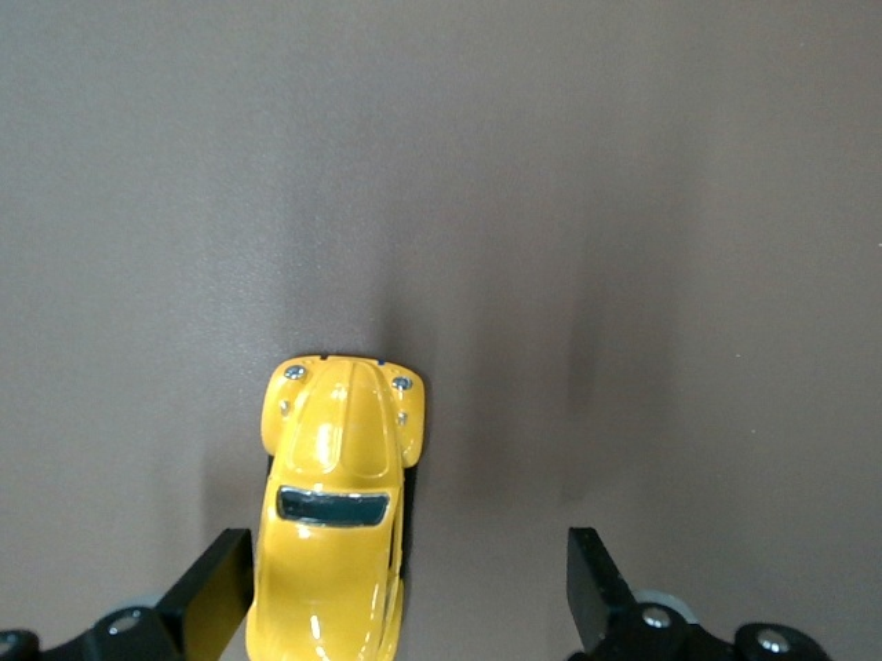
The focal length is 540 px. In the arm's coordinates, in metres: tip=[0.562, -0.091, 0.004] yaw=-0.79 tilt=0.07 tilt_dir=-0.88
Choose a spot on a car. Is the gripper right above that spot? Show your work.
Car: pixel (334, 511)
Spot straight below the gripper: (411, 516)
Error right in the picture ≈ -0.021 m
Error up in the picture ≈ 0.018 m
Picture right, in the arm's axes = (cos(yaw), sin(yaw)) = (cos(-0.79), sin(-0.79)) = (0.704, -0.710)
Picture up, in the arm's axes = (-sin(yaw), cos(yaw)) = (0.710, 0.704)
Move = error right * picture right + error up * picture up = -0.021 * (0.704, -0.710) + 0.018 * (0.710, 0.704) = (-0.002, 0.028) m
Target = tip + move = (0.562, -0.091) + (-0.002, 0.028) = (0.560, -0.063) m
Length of the move = sqrt((-0.002)^2 + 0.028^2) = 0.028 m
Lined up (within 0.02 m)? 0.028 >= 0.02, so no
